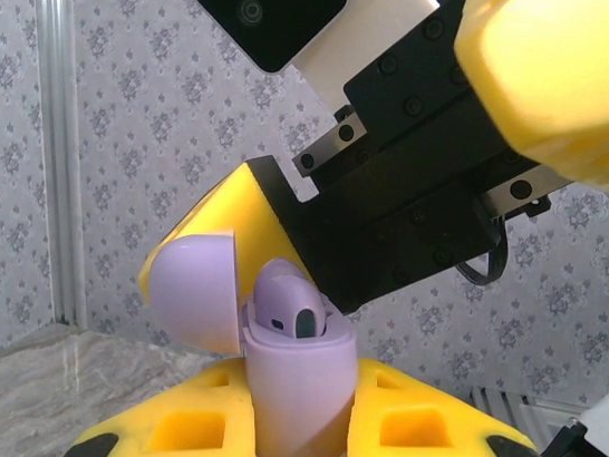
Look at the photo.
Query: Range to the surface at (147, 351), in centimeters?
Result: 70 cm
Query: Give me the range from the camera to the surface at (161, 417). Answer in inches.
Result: 3 in
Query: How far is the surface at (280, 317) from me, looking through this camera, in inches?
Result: 3 in
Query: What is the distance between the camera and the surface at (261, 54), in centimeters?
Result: 15 cm
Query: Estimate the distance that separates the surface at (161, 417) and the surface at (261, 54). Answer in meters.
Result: 0.12 m
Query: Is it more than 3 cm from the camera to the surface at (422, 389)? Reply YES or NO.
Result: YES
